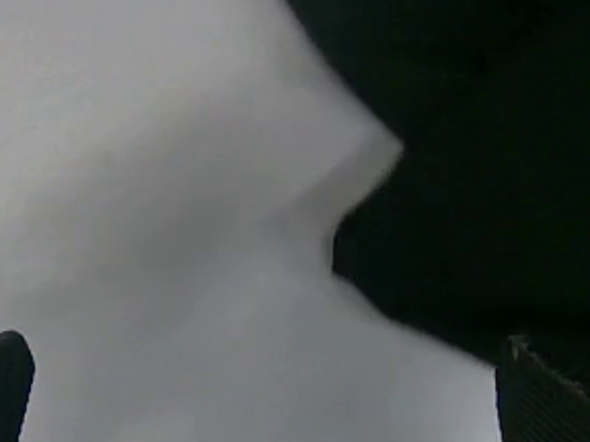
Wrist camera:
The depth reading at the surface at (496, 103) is 25.9 cm.
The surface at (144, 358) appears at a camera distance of 25.1 cm.
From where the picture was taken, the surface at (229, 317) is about 25.8 cm away.
